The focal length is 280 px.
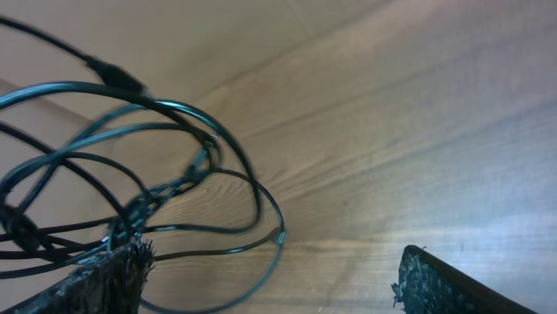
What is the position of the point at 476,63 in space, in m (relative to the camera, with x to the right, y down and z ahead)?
(0.252, -0.116, 0.351)

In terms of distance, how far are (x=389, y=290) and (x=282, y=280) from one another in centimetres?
14.5

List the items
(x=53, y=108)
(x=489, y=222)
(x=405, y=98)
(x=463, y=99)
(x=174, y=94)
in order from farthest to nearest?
(x=53, y=108), (x=174, y=94), (x=405, y=98), (x=463, y=99), (x=489, y=222)

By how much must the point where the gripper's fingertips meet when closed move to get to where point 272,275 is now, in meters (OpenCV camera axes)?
(-0.005, 0.138, 0.314)

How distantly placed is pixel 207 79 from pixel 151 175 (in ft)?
0.906

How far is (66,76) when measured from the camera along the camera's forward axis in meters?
0.647

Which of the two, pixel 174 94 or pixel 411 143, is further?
pixel 174 94

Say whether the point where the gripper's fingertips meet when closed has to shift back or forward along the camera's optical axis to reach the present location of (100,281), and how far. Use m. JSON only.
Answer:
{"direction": "back", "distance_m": 0.025}

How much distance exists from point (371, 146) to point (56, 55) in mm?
661

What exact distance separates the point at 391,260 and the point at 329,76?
30.4 cm

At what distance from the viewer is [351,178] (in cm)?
39.3

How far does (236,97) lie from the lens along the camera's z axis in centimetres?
61.5

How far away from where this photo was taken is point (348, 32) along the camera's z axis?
1.621 feet

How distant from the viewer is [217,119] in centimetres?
62.7

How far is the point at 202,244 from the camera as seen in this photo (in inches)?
20.21

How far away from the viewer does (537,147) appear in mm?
287

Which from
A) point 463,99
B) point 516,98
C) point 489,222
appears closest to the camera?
point 489,222

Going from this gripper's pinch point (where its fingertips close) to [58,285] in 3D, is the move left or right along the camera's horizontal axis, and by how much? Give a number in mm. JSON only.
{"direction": "left", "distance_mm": 49}

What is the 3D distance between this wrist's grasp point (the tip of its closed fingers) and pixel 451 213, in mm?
291

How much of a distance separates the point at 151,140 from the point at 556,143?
30.99 inches

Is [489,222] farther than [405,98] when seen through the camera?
No

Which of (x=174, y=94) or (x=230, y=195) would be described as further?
(x=174, y=94)

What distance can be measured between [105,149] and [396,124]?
2.861 ft

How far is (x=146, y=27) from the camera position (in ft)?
1.731

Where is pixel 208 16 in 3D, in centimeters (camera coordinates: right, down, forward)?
(-12.2, -25.0, 50.5)

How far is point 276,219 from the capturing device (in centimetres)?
44.0

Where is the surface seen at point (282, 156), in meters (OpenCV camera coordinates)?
(0.011, 0.002, 0.479)
